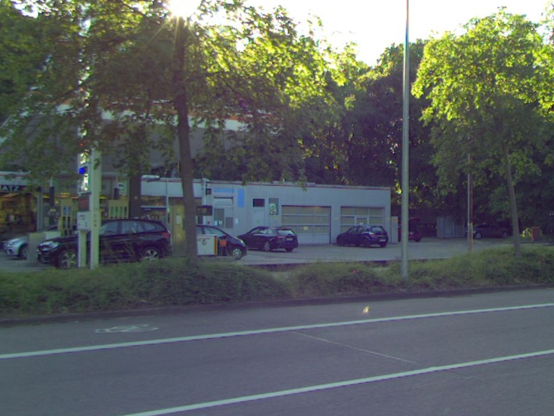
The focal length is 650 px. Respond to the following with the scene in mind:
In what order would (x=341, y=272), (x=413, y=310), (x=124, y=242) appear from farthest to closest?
1. (x=341, y=272)
2. (x=124, y=242)
3. (x=413, y=310)

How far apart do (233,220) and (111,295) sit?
31.6 meters

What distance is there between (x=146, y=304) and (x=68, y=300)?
1.31 metres

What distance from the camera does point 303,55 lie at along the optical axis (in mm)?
11901

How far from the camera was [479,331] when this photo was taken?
27.3 ft

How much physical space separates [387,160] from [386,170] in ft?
3.64

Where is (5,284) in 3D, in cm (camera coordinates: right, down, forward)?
(-455, 124, 1123)

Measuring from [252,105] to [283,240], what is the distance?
2269 cm

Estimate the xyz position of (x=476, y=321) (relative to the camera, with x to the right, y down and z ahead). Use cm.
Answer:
(287, 157, 918)

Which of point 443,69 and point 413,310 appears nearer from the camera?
point 413,310

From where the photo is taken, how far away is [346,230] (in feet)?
146

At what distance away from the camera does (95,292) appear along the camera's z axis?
1147 cm

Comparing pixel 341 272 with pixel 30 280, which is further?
pixel 341 272

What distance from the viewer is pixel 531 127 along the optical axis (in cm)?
1603

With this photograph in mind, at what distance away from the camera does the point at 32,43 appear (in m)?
13.2

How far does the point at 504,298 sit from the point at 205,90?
7618 millimetres

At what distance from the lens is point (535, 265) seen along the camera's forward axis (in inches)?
669

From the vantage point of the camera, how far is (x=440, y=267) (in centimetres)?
1587

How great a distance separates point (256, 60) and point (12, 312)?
693 cm

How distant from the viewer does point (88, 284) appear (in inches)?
464

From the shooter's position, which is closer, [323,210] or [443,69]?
[443,69]

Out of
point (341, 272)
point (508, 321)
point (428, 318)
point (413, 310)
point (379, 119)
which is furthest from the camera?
point (379, 119)

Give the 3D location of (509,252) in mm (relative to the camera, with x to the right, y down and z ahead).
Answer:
(6276, 1147, 17186)
